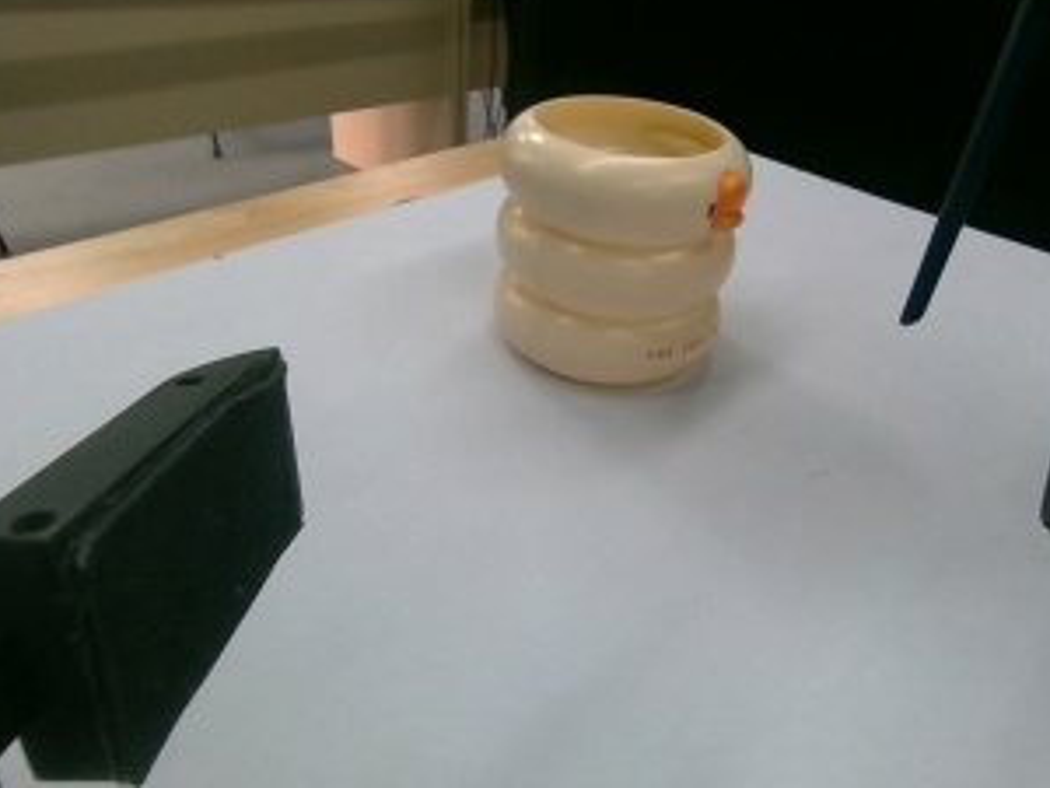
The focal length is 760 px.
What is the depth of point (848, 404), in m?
0.338
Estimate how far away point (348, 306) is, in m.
0.361
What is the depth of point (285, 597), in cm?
22.6
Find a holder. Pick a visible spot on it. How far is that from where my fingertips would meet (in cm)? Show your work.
Where the fingertips would meet: pixel (659, 381), depth ≈ 11.2 cm
Holder: pixel (614, 239), depth ≈ 28.5 cm
Ahead = object depth - fingertip depth = 28.5 - 11.2 = 17.3 cm
Right of the fingertips ≈ -0.2 cm
Down from the fingertips ≈ -5.0 cm
Distance = √(ahead² + right² + down²) = √(17.3² + (-0.2)² + (-5.0)²) = 18.0 cm
